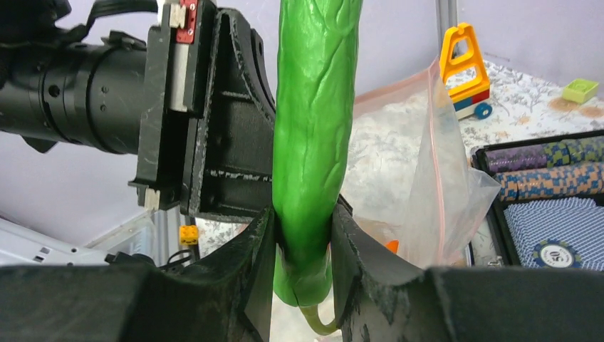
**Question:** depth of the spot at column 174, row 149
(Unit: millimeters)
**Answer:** Roughly 144 mm

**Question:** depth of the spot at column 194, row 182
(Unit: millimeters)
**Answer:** Roughly 147 mm

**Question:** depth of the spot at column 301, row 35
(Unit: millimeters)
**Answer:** Roughly 100 mm

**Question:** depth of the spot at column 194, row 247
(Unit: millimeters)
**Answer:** Roughly 572 mm

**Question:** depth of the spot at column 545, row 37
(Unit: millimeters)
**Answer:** Roughly 529 mm

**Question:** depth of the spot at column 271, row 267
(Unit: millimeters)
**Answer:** Roughly 110 mm

